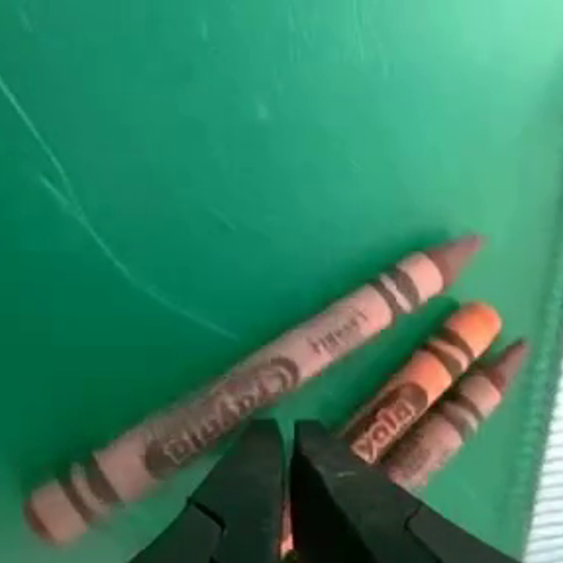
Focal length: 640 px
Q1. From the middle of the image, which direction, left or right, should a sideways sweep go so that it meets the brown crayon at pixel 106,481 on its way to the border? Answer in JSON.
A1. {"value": "left"}

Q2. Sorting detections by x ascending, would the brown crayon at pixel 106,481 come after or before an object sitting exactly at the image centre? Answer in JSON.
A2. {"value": "before"}

